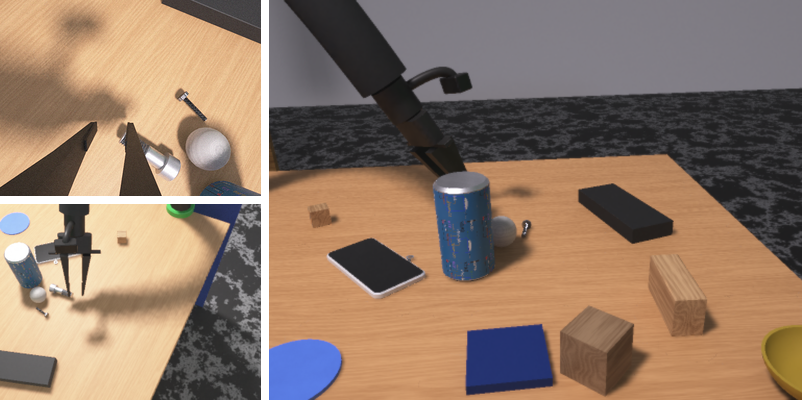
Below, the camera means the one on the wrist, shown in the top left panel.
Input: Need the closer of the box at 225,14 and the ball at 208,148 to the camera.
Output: The ball is closer to the camera.
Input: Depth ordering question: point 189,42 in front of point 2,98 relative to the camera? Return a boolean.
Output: False
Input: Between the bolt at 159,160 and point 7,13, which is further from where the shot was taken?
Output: It's point 7,13.
